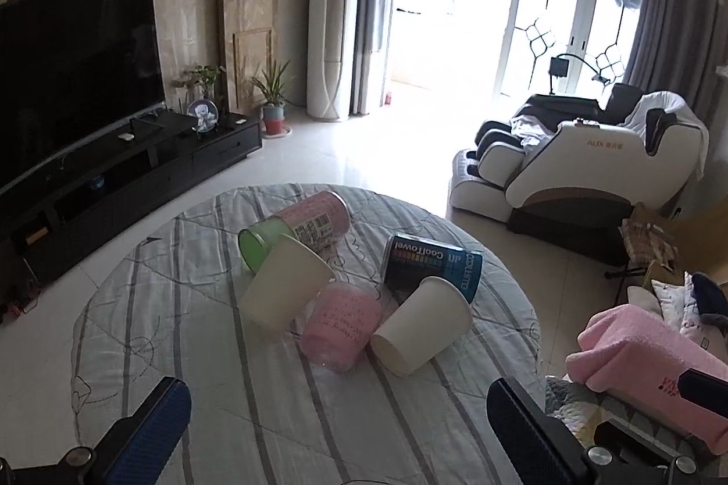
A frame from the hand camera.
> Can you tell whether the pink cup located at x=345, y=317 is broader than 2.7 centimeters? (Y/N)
Y.
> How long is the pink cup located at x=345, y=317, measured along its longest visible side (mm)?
About 83 millimeters, I think.
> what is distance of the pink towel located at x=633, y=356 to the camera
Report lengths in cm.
Its depth is about 56.5 centimeters.
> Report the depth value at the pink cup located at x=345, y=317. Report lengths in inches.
About 13.1 inches from the camera.
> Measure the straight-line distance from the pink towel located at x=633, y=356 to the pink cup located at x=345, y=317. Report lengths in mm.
Around 693 millimeters, point to point.
